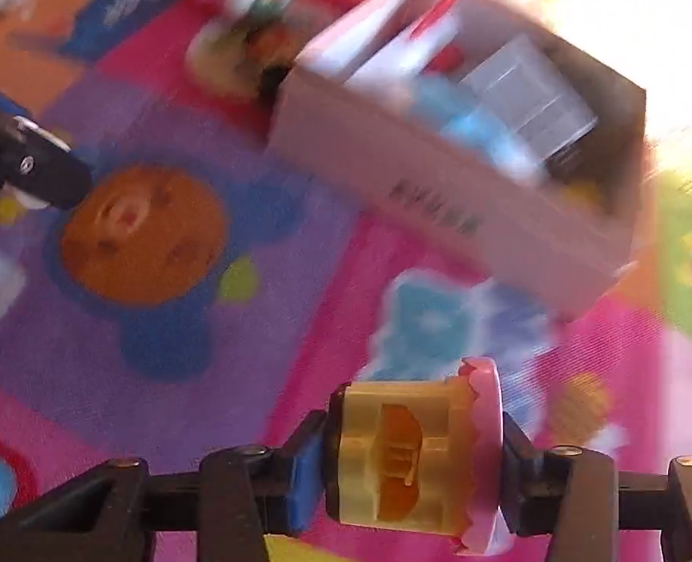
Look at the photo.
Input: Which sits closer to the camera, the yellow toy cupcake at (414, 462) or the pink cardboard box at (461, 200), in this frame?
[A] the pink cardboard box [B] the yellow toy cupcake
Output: [B]
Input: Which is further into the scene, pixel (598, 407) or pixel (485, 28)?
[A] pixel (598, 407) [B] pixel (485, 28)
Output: [B]
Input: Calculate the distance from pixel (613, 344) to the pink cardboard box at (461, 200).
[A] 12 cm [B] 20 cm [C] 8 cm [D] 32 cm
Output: [A]
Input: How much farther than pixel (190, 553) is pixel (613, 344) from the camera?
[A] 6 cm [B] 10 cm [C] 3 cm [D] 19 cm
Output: [B]
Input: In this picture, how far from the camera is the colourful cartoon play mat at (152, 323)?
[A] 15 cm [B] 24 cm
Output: [B]
